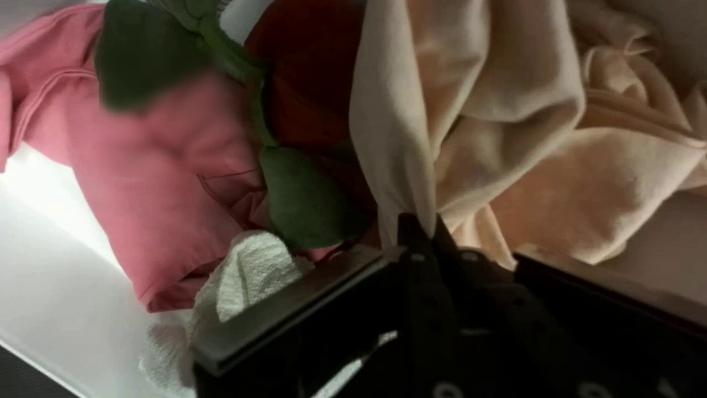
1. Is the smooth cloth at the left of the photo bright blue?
No, it's pink.
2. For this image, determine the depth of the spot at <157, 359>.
0.228 m, roughly.
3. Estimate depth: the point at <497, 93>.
Roughly 0.163 m.
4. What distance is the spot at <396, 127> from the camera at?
The depth is 0.154 m.
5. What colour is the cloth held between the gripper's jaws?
The cloth in the gripper is a pale peach colour.
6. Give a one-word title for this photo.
Laundry
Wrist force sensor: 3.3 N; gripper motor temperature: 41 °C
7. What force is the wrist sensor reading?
The wrist force sensor reads 3.3 N.
